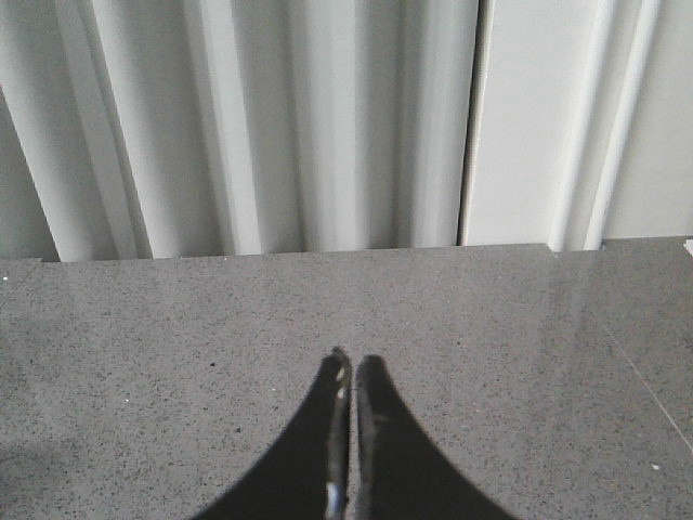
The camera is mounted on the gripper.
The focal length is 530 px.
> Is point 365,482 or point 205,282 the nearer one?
Point 365,482.
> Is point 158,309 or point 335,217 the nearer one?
Point 158,309.
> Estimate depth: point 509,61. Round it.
It's roughly 0.61 meters from the lens.
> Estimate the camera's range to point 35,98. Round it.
The depth is 0.64 meters.
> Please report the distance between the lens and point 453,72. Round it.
It's about 0.62 meters away.
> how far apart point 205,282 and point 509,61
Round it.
About 0.45 meters, straight-line.
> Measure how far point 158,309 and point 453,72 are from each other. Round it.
Roughly 0.44 meters in a straight line.
